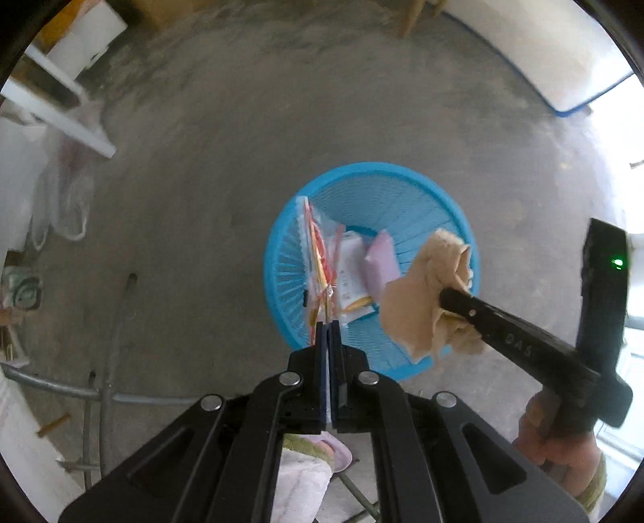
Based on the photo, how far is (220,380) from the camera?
0.458m

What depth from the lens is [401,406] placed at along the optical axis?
0.062 m

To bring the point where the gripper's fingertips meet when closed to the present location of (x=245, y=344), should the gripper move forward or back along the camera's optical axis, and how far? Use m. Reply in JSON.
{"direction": "forward", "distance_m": 0.332}

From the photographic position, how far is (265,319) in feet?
1.519

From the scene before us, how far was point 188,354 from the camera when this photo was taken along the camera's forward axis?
1.486 feet

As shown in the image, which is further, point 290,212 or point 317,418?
point 290,212

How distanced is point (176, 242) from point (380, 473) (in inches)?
20.72

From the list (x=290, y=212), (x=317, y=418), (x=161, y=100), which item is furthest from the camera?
(x=161, y=100)

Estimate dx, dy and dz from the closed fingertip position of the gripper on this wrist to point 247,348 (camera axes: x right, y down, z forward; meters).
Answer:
(-0.149, 0.119, 0.332)

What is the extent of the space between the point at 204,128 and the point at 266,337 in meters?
0.483

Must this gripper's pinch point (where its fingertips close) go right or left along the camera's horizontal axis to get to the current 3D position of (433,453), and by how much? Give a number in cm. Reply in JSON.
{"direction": "right", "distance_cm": 3.2}

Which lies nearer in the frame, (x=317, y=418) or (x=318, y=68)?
(x=317, y=418)

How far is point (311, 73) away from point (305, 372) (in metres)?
0.636

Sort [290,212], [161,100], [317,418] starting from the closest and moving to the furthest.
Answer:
[317,418] → [290,212] → [161,100]

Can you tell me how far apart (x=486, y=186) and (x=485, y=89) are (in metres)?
0.367

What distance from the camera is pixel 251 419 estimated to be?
57 mm

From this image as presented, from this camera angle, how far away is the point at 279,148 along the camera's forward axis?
458 mm

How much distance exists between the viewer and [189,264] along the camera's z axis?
452 millimetres

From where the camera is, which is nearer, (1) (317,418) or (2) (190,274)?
(1) (317,418)

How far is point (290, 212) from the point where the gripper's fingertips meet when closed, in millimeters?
194

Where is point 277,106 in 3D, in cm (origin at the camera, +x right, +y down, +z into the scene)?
(-10.0, -36.6, 45.6)

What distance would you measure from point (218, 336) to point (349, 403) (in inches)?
17.88

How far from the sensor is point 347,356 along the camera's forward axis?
94mm

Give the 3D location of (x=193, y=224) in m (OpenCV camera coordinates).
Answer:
(-0.263, -0.096, 0.452)

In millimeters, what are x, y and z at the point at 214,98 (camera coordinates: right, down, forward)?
(-261, -418, 449)

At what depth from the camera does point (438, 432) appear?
53mm

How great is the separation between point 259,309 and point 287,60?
60.8 cm
